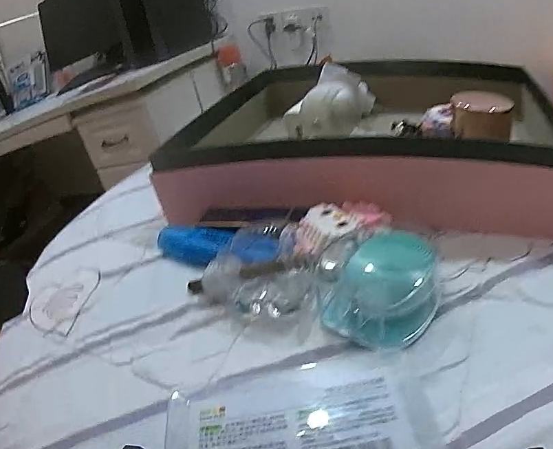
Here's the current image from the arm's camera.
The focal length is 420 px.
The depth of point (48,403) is seven inches.
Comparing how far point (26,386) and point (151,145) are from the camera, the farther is point (151,145).
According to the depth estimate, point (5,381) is eight inches from the camera.
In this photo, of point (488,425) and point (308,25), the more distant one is point (308,25).
